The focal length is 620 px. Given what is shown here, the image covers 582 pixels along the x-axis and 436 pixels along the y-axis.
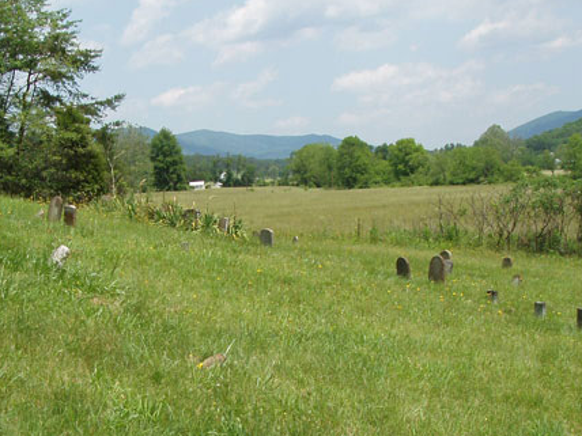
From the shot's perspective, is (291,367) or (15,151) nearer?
(291,367)

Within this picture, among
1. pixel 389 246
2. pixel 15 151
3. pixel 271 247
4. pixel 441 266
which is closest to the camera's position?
pixel 441 266

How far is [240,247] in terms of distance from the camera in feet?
49.5

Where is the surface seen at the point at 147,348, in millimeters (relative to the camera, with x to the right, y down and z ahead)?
(-1254, 1138, 5286)

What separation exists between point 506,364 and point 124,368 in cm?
439

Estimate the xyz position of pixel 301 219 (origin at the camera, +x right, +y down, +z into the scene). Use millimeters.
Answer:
(660, 104, 43668)

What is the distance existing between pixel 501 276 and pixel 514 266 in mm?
4053

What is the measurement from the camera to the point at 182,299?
7425 millimetres

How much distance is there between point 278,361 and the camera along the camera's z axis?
218 inches

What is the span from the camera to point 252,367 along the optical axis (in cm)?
519

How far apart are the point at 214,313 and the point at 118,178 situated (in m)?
32.4

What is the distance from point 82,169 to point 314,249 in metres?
19.2

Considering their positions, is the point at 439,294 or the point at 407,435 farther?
the point at 439,294

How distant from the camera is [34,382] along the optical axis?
409cm

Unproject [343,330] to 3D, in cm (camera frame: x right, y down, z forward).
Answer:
(61, 134, 737)

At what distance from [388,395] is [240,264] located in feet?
20.3

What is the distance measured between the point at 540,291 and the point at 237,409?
1302cm

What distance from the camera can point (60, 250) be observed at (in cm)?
749

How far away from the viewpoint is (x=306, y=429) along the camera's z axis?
4.10 metres

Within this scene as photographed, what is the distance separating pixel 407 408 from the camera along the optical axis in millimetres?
4856

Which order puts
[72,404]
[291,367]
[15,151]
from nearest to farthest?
[72,404]
[291,367]
[15,151]

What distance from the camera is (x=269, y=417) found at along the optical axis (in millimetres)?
4165
